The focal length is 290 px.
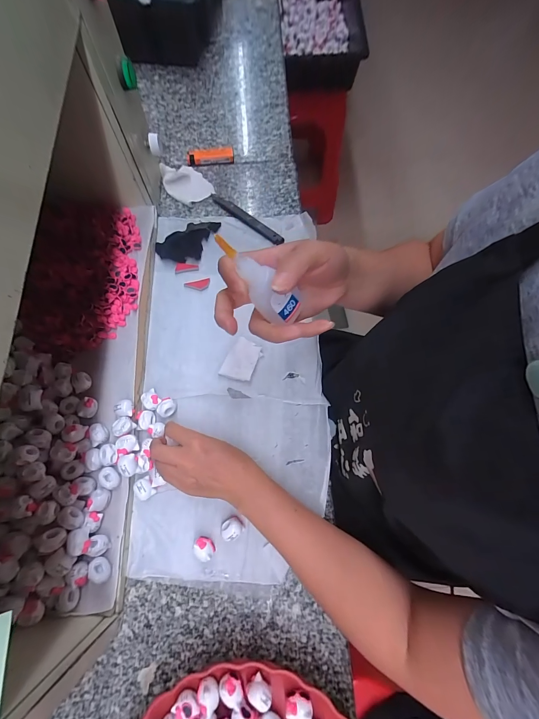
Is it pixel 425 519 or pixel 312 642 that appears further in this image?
pixel 312 642

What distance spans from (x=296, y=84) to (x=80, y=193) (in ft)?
2.976

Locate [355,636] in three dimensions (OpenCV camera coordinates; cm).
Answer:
(7.5, 24.9, 24.4)

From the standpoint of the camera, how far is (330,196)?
54.92 inches

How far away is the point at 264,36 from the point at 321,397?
0.794m

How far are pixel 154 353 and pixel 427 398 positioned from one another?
1.071ft

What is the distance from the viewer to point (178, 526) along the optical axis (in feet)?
1.038

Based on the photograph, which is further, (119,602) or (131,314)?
(131,314)

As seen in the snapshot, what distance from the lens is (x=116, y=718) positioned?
0.255 metres

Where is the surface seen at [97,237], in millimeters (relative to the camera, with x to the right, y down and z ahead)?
(-258, -178, 421)

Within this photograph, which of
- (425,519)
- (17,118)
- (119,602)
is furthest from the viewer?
(17,118)

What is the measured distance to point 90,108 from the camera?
13.25 inches

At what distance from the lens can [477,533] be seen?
17.7 cm

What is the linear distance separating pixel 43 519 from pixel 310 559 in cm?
27.0

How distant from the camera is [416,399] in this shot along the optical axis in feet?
0.730

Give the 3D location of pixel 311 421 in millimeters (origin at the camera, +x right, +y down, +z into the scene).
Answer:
(51, 83, 371)

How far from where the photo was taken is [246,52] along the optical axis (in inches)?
25.28

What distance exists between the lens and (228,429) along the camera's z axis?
35.9 centimetres

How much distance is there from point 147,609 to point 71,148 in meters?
0.568

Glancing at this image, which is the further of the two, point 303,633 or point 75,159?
point 75,159

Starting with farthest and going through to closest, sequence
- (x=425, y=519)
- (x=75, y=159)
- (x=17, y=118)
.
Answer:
1. (x=75, y=159)
2. (x=17, y=118)
3. (x=425, y=519)

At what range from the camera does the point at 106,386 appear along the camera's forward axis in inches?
14.11

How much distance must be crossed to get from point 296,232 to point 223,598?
50.9 centimetres
